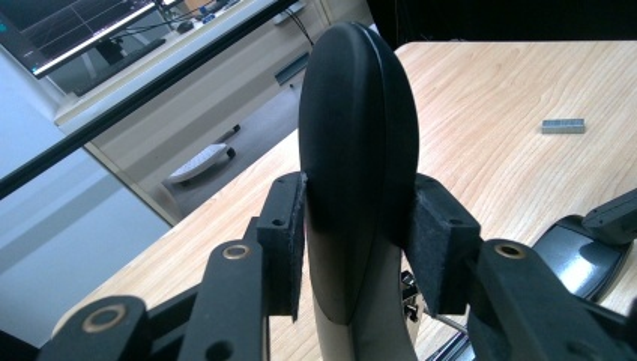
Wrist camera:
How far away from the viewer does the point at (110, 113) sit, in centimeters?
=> 96.8 centimeters
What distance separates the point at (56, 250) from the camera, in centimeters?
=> 124.9 centimeters
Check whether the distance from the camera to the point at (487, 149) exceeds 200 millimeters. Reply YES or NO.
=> YES
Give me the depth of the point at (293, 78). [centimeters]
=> 166.3 centimeters
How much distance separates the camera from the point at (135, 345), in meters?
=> 0.053 meters
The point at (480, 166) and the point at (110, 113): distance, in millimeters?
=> 1024 millimeters
